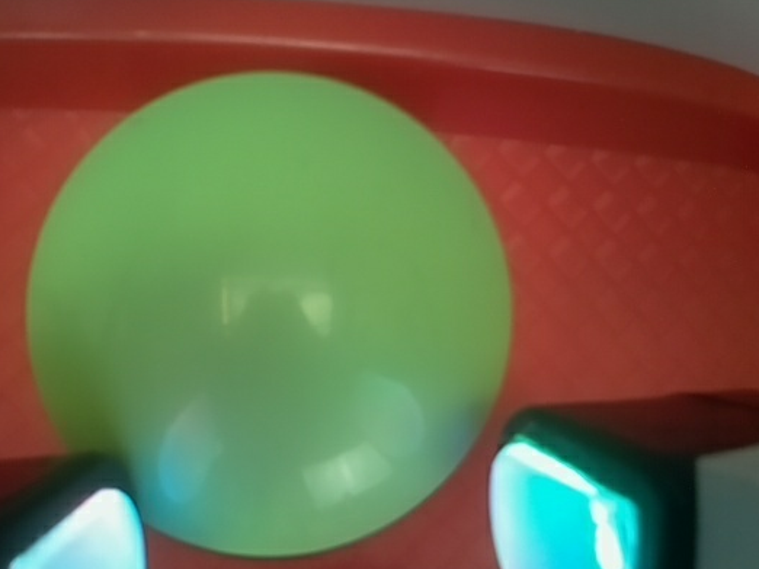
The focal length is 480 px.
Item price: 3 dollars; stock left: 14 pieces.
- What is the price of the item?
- The item's price is 3 dollars.
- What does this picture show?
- A shiny, round green object sits on a textured red surface with a raised rim, with parts of the gripper visible at the bottom edge.
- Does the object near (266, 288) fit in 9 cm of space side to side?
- yes
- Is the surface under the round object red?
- Yes, the surface under it is red.
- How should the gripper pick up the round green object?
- Close the fingers gently on opposite sides of it, since its smooth, rounded surface could slip.
